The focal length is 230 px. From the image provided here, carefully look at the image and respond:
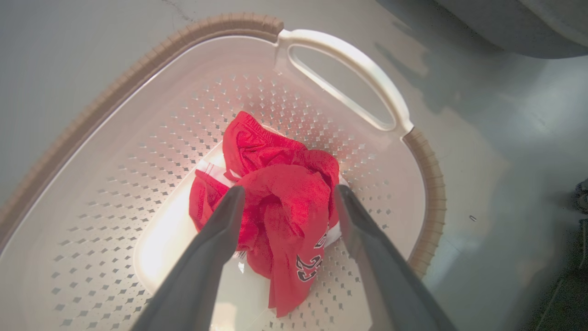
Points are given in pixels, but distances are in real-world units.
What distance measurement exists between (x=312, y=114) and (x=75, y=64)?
0.36 metres

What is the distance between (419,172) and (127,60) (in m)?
0.39

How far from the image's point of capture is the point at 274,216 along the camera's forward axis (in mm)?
211

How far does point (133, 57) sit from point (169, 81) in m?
0.23

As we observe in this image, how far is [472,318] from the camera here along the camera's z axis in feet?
0.93

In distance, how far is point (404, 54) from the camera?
0.35m

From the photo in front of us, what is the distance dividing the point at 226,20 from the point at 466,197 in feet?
1.19

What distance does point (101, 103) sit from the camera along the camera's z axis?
0.424 ft

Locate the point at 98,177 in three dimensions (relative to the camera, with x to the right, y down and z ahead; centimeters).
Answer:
(-14.2, 1.3, 16.1)

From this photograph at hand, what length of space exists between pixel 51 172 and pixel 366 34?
39.7cm

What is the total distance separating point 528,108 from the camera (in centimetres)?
34.7

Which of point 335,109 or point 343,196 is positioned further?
point 335,109

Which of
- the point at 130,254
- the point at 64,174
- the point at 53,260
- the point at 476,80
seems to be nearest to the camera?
the point at 64,174

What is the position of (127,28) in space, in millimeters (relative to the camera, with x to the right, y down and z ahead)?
(-247, -197, 325)

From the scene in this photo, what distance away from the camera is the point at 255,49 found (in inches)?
6.62

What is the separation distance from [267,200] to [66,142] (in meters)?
0.15

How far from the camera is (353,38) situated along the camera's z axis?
34.5 centimetres

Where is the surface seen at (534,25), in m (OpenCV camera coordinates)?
(0.275, -0.154, 0.234)

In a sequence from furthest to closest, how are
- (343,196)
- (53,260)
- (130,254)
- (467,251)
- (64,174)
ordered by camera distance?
(467,251) > (130,254) > (53,260) > (64,174) > (343,196)

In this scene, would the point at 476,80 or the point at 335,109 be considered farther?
the point at 476,80

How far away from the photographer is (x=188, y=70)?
16.4 cm

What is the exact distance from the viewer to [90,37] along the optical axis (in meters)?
0.32

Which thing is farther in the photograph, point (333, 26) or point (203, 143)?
point (333, 26)
